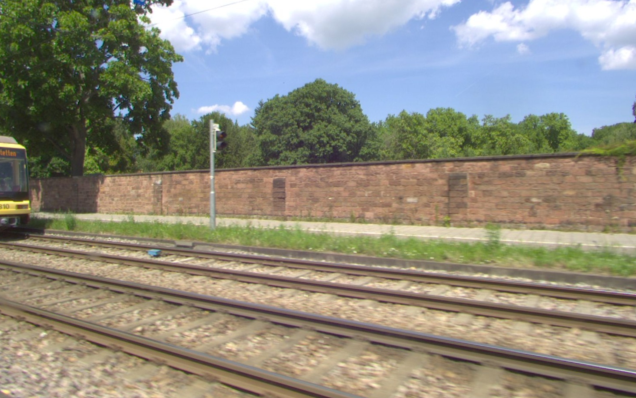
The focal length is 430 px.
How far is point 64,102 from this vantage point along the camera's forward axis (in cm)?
2176

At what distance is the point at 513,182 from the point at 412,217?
10.5ft

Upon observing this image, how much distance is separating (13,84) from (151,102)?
696cm

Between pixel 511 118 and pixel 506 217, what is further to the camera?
pixel 511 118

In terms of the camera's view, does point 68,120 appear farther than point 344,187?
Yes

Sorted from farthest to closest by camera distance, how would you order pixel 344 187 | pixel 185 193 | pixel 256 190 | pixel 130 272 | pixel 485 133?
pixel 485 133
pixel 185 193
pixel 256 190
pixel 344 187
pixel 130 272

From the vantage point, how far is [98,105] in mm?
27433

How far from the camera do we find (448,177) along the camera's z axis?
1361 centimetres

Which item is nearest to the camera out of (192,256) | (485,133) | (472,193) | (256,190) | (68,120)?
(192,256)

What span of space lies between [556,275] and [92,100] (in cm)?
2879

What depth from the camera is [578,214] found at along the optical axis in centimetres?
1193

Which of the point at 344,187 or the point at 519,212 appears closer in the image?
the point at 519,212

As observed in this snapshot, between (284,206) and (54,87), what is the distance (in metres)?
13.3

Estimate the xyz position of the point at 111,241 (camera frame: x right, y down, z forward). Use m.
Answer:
(-5.76, 1.15, 11.80)

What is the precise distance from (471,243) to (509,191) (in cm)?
353

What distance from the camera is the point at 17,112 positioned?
23.6 metres

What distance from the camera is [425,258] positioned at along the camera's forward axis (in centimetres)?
831

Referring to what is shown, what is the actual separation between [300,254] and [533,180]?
7.43 metres

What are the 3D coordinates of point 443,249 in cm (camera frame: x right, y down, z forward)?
(253, 97, 870)

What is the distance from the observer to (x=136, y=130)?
2580cm

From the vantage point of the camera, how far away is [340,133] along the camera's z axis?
61.9m

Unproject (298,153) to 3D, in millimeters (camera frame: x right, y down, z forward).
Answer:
(-2756, -6114, 59554)

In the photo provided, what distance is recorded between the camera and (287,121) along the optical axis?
199ft
